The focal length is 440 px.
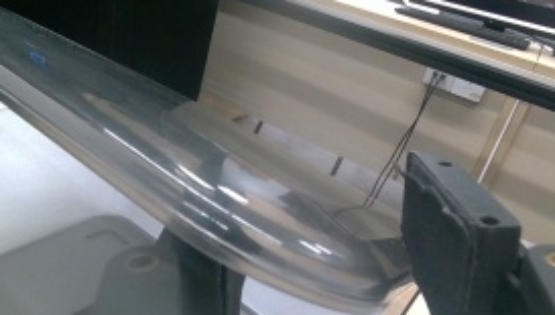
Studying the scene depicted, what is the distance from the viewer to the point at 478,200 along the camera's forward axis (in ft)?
0.259

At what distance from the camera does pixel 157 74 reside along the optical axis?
144.9 cm

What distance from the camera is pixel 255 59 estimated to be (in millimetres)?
1622

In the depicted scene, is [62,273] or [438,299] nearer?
[438,299]

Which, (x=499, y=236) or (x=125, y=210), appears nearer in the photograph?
(x=499, y=236)

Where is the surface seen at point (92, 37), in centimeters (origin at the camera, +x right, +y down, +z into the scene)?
(-61.7, -40.0, 148.2)

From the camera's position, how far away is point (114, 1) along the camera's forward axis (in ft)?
4.507

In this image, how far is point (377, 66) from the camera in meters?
1.375

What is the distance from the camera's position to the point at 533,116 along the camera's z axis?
1.198 m

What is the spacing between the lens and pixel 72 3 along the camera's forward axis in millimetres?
1379

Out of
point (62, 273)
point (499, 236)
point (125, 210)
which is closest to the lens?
point (499, 236)

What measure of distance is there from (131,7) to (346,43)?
69.8cm

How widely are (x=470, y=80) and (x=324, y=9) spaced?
0.421 m

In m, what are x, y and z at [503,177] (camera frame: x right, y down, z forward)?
(0.668, 0.060, 1.289)

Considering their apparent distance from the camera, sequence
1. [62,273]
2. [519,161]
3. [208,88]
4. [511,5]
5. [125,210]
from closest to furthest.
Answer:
[62,273] < [125,210] < [519,161] < [511,5] < [208,88]

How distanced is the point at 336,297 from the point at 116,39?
59.52 inches

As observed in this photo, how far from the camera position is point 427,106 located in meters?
1.320

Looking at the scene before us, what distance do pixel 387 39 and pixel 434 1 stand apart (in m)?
0.736

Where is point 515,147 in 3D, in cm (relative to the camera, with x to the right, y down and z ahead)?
(68.1, -2.9, 124.6)

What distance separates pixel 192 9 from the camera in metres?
1.282

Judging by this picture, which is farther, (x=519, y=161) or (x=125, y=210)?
(x=519, y=161)

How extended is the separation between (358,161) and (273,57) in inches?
18.76

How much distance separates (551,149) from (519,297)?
1339mm
